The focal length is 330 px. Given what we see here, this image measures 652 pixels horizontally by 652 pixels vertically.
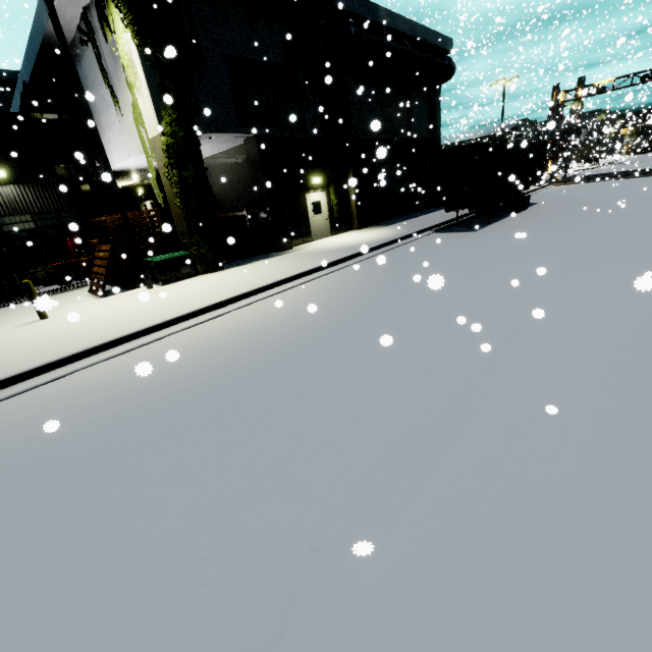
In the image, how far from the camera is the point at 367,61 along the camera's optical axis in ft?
59.6

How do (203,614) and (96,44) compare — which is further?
(96,44)

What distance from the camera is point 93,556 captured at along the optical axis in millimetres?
2787

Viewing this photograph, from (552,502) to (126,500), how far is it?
394 centimetres

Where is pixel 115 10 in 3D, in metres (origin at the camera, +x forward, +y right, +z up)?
(9.95, -6.42, 9.62)

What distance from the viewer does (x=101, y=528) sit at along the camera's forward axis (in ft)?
9.95

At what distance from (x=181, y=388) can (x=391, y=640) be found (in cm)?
435

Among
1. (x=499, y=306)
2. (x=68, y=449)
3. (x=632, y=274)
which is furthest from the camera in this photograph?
(x=632, y=274)

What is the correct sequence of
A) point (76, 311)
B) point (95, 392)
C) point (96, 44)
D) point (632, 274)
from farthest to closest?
1. point (96, 44)
2. point (76, 311)
3. point (632, 274)
4. point (95, 392)

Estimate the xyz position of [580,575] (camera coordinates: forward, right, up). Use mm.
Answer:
(2176, 1696, -1662)

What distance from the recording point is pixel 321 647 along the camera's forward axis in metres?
2.01

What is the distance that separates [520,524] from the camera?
2.54m

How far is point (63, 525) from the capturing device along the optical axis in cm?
313

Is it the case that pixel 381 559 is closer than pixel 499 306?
Yes

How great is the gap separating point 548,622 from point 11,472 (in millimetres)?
5512

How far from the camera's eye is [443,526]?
261cm

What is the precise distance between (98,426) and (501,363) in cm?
578

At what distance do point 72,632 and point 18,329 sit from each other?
986 cm

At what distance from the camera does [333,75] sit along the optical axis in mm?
16609

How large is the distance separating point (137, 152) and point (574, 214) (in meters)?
20.0

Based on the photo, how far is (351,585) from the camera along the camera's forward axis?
230 centimetres

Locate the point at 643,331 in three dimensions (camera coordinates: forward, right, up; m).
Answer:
(4.91, 4.78, -0.08)

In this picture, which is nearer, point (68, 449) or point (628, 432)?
point (628, 432)
